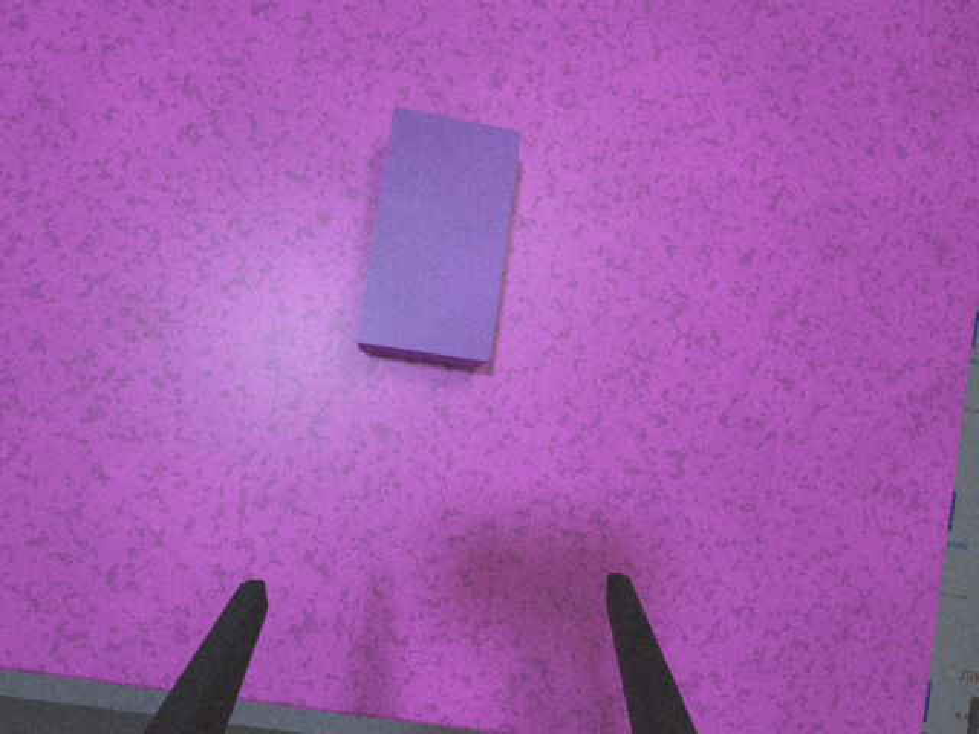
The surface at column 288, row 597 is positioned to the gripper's left.
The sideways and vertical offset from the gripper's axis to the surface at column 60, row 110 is 6.0 inches to the left and 2.8 inches up.
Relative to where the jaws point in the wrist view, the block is 1.1 inches up.
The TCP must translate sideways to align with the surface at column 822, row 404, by 6.1 inches to the right.
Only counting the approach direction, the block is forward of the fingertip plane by 6.2 inches.
